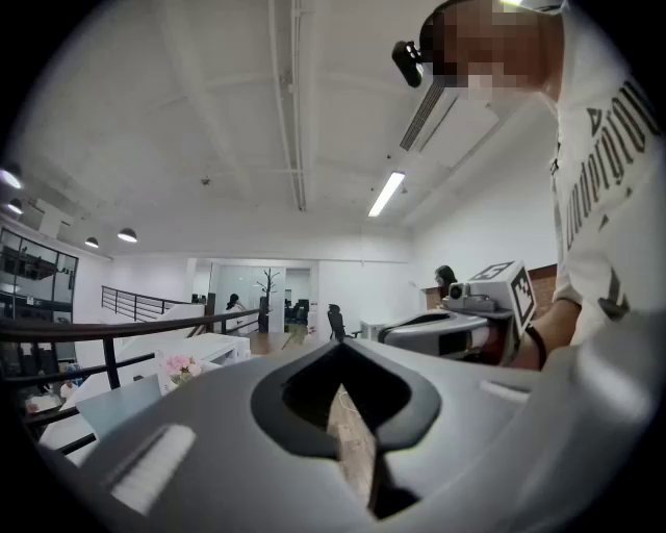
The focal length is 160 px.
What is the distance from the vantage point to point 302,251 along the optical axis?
11.872 ft

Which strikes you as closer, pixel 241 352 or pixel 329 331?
pixel 241 352

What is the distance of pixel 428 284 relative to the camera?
11.136ft

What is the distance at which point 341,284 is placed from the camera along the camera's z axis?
3.636 metres

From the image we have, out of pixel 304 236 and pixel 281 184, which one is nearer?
pixel 281 184

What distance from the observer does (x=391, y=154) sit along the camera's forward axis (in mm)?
2154

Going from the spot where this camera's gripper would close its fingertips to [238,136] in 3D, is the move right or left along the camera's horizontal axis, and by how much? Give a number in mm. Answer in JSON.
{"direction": "left", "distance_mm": 1563}

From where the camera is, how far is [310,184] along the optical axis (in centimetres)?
280.4

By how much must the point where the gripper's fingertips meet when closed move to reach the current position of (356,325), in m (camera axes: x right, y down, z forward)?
(0.464, 1.400, 3.392)

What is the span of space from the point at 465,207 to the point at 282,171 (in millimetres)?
3107

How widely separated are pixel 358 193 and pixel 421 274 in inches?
97.41

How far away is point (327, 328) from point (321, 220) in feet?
8.551

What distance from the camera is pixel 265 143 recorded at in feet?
6.807

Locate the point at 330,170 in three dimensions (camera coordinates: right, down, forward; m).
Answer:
(-0.105, -1.701, 2.630)

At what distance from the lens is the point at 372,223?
156.24 inches

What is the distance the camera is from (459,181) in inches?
86.64

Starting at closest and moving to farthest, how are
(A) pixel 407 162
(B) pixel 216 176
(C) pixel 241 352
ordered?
1. (C) pixel 241 352
2. (A) pixel 407 162
3. (B) pixel 216 176

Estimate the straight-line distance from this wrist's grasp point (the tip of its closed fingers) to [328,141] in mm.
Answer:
2698

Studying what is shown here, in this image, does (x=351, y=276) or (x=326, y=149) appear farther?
(x=351, y=276)

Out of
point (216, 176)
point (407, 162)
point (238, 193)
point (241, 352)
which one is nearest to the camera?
point (241, 352)

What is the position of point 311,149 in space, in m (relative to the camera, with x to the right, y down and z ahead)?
(-0.361, -1.681, 2.012)

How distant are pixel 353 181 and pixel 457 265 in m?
2.580

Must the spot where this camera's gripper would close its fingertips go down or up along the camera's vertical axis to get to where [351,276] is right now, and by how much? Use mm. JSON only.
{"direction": "down", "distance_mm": 262}

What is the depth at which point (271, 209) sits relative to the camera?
3.700 metres

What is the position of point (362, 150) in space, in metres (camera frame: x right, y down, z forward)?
(0.417, -1.779, 2.152)

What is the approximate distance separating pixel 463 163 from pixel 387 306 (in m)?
3.238

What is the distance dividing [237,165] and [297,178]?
1190 millimetres
